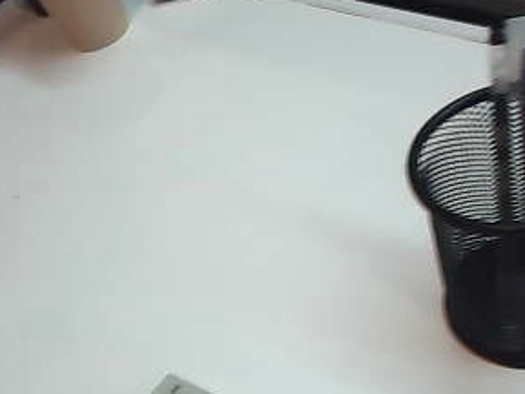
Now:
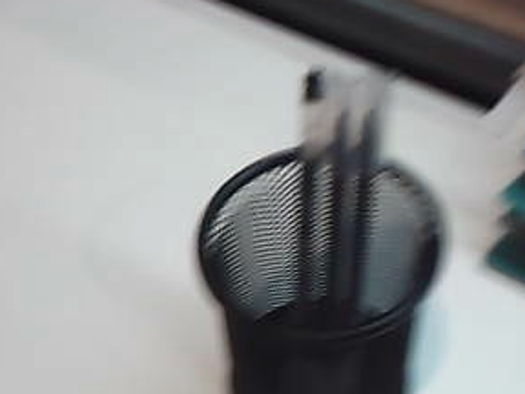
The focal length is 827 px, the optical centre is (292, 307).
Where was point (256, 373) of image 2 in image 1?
[471, 282]
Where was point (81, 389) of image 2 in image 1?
[314, 325]
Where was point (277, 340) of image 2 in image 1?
[492, 233]
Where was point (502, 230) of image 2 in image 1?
out of view
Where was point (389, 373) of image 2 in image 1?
out of view
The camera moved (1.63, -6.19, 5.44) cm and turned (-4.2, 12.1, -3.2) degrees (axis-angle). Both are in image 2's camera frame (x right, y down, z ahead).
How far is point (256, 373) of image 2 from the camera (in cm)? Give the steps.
Match in image 1: (471, 282)
Lens distortion: small
Corrected for the turn = (471, 282) rotated by (4.2, -12.1, 3.2) degrees = (297, 227)
Disparity in y = 227 − 373 = -146 px
Pixels from centre = 227 − 307 = -80 px
Depth = (focal length × move down − pixels from centre × move ahead) / disparity = (827 × (-6.19) − (-80) × 5.44) / (-146) = (-5119.13 − (-435.2)) / (-146) = -4683.93 / (-146) = 32.1 cm
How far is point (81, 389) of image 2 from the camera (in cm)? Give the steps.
Match in image 1: (314, 325)
Lens distortion: small
Corrected for the turn = (314, 325) rotated by (4.2, -12.1, 3.2) degrees = (138, 260)
Disparity in y = 260 − 389 = -129 px
Pixels from centre = 260 − 307 = -47 px
Depth = (focal length × move down − pixels from centre × move ahead) / disparity = (827 × (-6.19) − (-47) × 5.44) / (-129) = (-5119.13 − (-255.68)) / (-129) = -4863.45 / (-129) = 37.7 cm
